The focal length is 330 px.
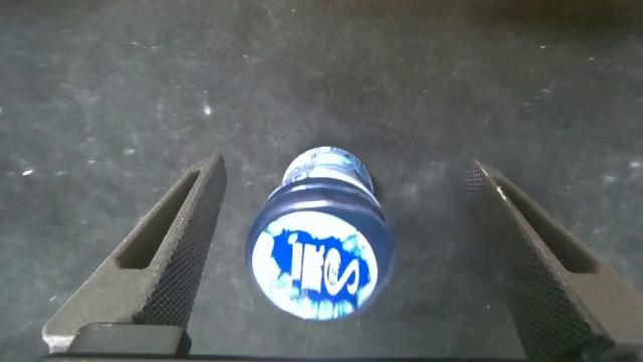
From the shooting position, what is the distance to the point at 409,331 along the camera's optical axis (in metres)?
0.203

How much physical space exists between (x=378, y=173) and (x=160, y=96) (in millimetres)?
123

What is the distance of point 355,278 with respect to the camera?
4.04 inches

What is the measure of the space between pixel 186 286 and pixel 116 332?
28 millimetres

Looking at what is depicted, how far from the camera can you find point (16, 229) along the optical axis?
0.203 metres

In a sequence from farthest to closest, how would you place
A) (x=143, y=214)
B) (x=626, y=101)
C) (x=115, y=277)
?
(x=143, y=214), (x=626, y=101), (x=115, y=277)

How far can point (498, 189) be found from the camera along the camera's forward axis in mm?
107

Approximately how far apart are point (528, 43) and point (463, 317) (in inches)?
6.06

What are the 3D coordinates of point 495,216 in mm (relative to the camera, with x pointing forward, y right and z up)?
(107, 58, -11)

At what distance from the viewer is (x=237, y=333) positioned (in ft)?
0.698

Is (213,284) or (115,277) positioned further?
(213,284)

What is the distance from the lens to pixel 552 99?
0.159 meters

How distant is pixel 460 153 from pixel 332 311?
0.359ft

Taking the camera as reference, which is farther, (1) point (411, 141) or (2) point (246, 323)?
(2) point (246, 323)

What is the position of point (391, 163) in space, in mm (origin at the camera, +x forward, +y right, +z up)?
(174, 38, 11)

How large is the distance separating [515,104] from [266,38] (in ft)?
0.419

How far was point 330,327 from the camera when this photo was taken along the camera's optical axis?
0.206 meters

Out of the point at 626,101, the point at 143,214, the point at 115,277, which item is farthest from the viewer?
the point at 143,214

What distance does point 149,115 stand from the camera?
0.578ft

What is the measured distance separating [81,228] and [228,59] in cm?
13.9

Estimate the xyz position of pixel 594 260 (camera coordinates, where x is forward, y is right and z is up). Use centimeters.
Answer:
(8.2, 7.0, -1.9)

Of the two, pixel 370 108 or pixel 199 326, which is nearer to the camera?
pixel 370 108

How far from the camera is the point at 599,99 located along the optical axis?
157mm
